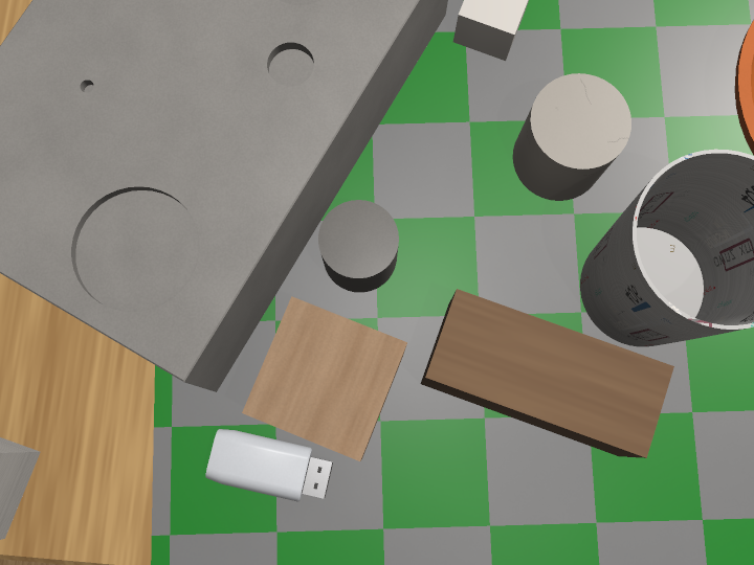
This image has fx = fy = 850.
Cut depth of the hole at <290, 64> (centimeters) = 0.5
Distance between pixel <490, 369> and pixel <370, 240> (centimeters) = 6.5
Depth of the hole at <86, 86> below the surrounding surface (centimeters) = 0.4
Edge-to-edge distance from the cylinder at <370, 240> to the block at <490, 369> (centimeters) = 2.6
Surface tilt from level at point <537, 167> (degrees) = 90
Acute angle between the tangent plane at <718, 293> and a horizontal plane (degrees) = 87
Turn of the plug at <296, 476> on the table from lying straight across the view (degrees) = 13
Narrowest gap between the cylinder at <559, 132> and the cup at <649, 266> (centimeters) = 1.8
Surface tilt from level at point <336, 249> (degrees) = 0
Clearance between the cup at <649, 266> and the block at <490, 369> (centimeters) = 0.7
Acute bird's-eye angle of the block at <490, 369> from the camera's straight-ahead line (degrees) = 70
